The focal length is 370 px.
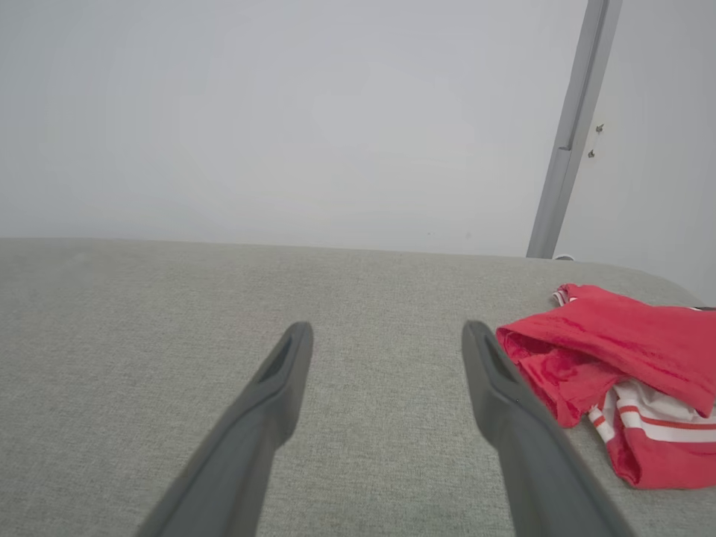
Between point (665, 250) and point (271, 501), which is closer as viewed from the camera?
point (271, 501)

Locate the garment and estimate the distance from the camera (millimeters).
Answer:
(648,350), 213 millimeters

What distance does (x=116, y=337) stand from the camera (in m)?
0.30

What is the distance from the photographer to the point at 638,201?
58.1cm

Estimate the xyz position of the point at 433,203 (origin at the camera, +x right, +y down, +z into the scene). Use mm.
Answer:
(124, -106, 597)

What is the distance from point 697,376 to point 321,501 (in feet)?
0.73

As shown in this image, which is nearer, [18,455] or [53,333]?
[18,455]

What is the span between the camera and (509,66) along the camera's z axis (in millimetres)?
496

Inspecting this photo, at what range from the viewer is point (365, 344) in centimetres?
29.0

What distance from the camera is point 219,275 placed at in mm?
386

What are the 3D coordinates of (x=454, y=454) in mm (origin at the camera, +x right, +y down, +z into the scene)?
(57, 109, 212)

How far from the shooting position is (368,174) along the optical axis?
58.3 cm

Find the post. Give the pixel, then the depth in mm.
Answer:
[572,135], 538 mm

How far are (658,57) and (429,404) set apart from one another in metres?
0.59

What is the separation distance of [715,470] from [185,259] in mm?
481

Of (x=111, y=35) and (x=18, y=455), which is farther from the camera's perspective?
(x=111, y=35)

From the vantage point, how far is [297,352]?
0.09 m

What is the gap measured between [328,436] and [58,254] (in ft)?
1.42

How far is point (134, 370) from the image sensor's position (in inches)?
10.69
